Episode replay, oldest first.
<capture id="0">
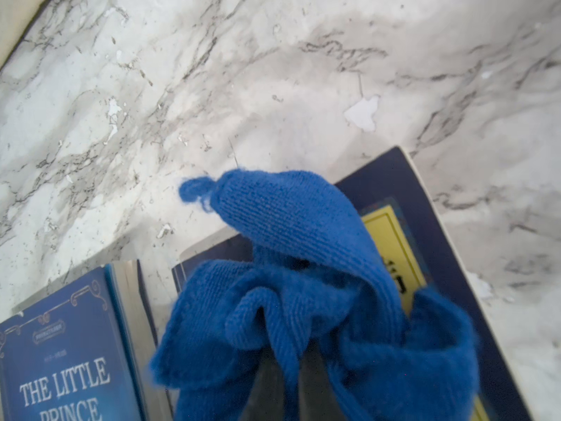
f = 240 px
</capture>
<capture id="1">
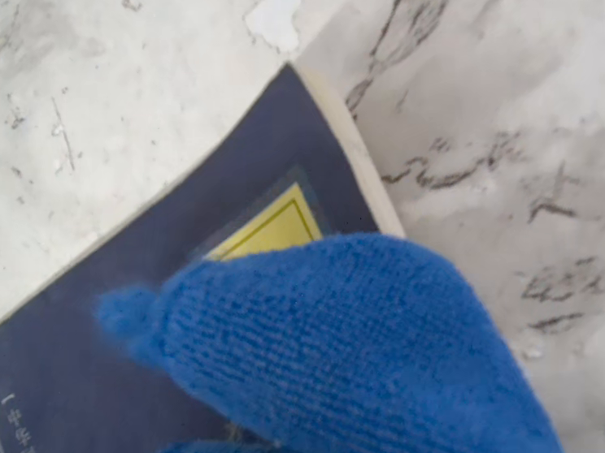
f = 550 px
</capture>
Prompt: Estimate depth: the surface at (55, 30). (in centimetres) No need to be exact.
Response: Approximately 17 cm

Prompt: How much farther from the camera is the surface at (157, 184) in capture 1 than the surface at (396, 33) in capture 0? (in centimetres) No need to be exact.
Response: 4 cm

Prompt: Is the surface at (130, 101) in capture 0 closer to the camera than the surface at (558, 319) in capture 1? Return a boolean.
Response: False

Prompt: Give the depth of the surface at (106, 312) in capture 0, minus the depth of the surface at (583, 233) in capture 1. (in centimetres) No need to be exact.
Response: 3 cm

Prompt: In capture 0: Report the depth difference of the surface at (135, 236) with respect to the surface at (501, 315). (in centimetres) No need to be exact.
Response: Approximately 6 cm

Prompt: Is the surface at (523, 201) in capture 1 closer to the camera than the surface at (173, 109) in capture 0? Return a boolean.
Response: True

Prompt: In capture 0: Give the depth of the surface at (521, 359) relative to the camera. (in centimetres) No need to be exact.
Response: Approximately 9 cm

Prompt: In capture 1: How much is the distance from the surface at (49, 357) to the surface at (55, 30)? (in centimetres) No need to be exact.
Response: Approximately 8 cm

